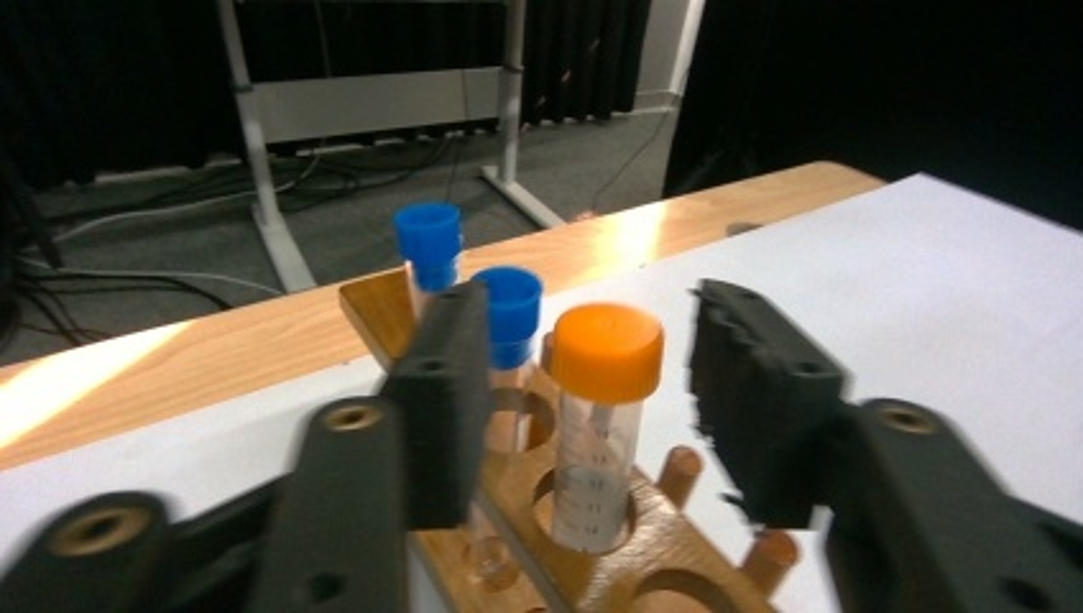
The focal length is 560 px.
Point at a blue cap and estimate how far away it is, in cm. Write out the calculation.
Position in the image: (512, 284)
Opposite edges: (505, 265), (522, 361)
Apparent size = √((522 - 505)² + (361 - 265)²) = 97 px
True size ≈ 1.9 cm
Depth = focal length · true size / apparent size = 560 · 1.9 / 97 = 11.0 cm
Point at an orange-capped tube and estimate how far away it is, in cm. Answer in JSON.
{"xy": [606, 335], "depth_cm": 10.2}
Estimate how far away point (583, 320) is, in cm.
10.3
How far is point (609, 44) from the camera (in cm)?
233.3
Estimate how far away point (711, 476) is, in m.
0.24
